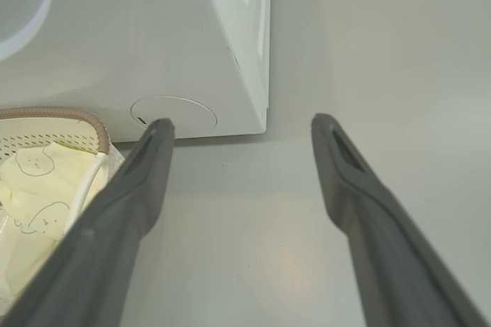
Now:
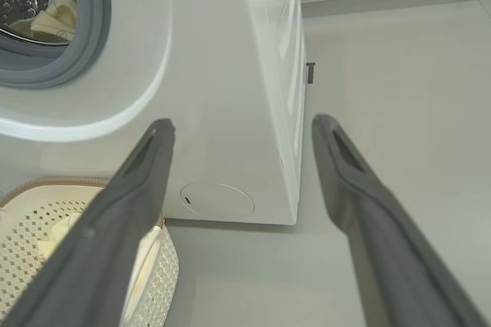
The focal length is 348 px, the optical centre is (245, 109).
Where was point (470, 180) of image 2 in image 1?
[455, 66]
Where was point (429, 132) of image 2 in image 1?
[410, 17]
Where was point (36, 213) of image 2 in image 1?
out of view
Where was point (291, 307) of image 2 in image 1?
[266, 218]
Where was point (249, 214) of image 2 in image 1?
[213, 128]
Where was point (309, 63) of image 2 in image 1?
out of view
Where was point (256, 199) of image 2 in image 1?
[217, 111]
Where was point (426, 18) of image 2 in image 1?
out of view
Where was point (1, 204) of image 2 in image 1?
out of view
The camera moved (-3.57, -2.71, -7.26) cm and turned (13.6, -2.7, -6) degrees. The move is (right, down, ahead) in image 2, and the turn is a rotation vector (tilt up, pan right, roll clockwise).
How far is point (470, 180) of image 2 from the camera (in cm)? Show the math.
In image 1: (455, 66)
Lens distortion: small
With the camera's turn undone = (455, 66) rotated by (-13.6, 2.7, 6) degrees = (479, 173)
Parallax in x = 479 - 470 = 9 px, too small to triangulate
Estimated depth ≈ 56.5 cm
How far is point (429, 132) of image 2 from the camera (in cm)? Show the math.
In image 1: (410, 17)
Lens distortion: small
With the camera's turn undone = (410, 17) rotated by (-13.6, 2.7, 6) degrees = (430, 119)
Parallax in y = 119 - 132 = -13 px
Pixels from centre = 119 - 109 = 10 px
Depth = (focal length × move down - pixels from centre × move ahead) / parallax = (348 × (-2.71) - 10 × (-7.26)) / (-13) = (-943.08 - (-72.6)) / (-13) = -870.48 / (-13) = 67.0 cm
